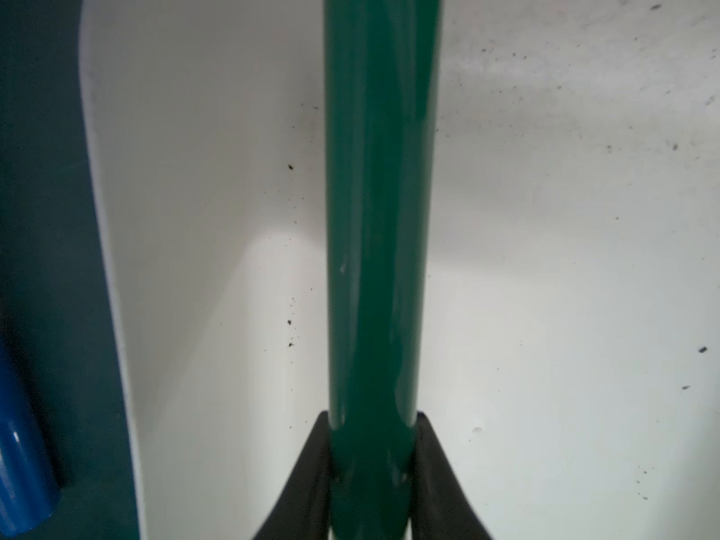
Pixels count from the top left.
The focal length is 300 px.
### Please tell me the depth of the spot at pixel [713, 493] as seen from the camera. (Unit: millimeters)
162

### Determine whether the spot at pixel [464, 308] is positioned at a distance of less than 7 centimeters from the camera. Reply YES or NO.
NO

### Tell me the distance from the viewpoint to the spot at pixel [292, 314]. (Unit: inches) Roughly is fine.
6

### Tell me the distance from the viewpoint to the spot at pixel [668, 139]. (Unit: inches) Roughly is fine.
5

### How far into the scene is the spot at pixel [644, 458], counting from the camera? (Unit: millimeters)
159

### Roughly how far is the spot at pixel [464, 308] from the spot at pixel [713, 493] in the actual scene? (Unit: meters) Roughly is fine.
0.18

